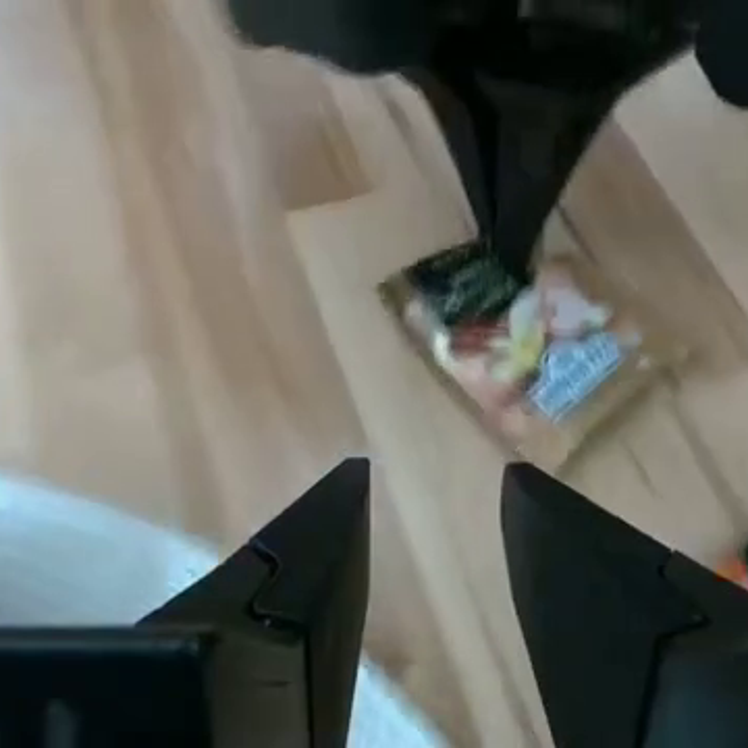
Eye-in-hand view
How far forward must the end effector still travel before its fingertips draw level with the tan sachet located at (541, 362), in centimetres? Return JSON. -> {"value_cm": 10.0}
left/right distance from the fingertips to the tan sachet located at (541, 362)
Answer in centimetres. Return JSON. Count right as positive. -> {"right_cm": 3.6}
